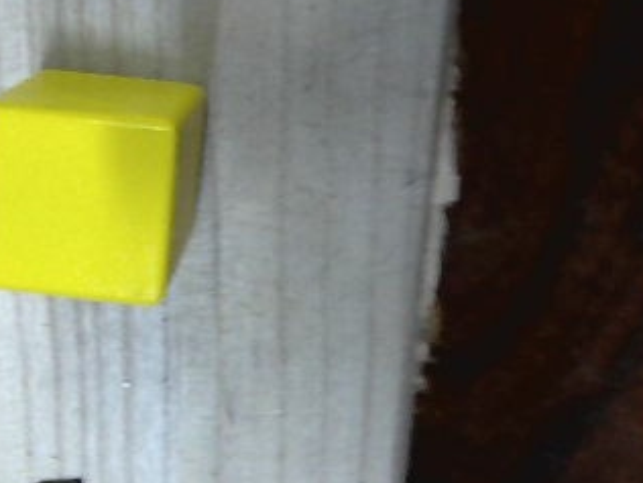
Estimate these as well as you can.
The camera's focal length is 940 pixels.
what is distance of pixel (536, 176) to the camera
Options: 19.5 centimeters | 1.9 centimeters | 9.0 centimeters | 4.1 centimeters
19.5 centimeters
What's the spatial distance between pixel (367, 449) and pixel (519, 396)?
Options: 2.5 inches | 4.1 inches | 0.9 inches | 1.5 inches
4.1 inches
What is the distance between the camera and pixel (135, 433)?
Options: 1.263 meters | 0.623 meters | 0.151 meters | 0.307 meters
0.307 meters
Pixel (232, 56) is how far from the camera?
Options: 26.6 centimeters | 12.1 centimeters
26.6 centimeters
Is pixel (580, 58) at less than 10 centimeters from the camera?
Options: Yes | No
No
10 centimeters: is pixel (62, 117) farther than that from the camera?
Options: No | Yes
Yes
